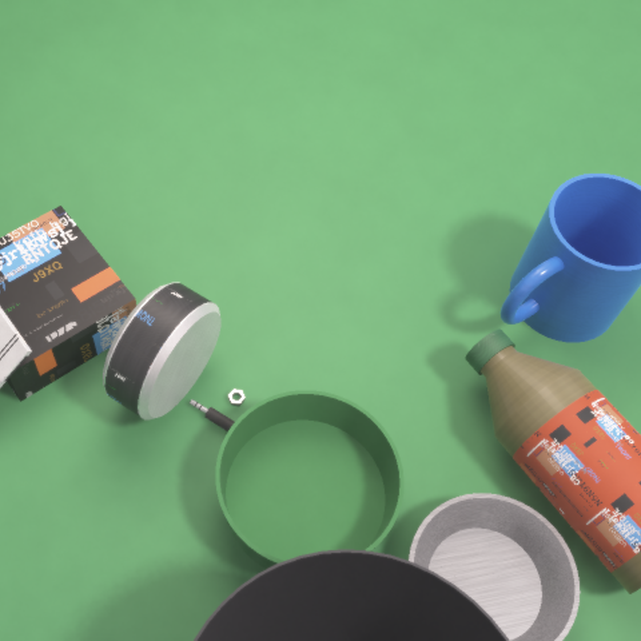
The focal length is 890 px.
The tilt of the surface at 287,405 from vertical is 7 degrees.
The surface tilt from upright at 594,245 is 0 degrees.
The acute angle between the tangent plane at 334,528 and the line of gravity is 90 degrees.
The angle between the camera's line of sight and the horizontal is 59 degrees.
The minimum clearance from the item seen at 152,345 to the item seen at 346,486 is 5 centimetres.
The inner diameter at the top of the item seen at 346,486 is 11 centimetres.
